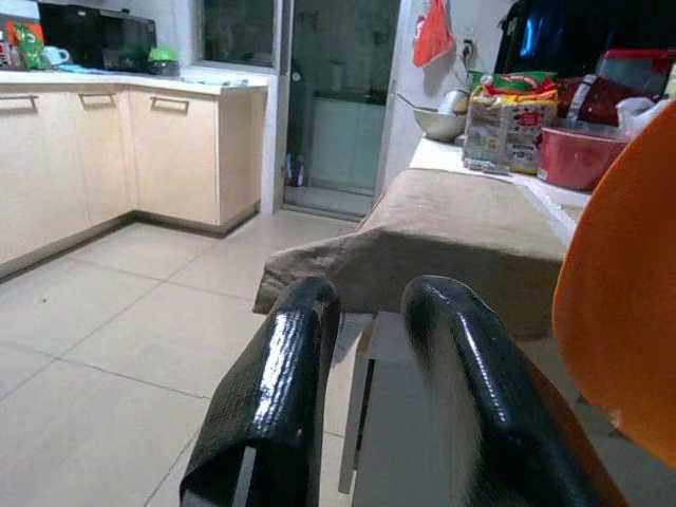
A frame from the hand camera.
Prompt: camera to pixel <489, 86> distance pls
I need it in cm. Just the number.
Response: 79.6

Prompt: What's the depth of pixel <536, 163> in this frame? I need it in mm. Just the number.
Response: 746

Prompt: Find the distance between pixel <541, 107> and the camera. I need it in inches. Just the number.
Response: 28.5

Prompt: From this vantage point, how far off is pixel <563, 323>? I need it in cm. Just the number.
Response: 28.7

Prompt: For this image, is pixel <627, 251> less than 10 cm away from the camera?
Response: no

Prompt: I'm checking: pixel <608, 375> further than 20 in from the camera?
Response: no

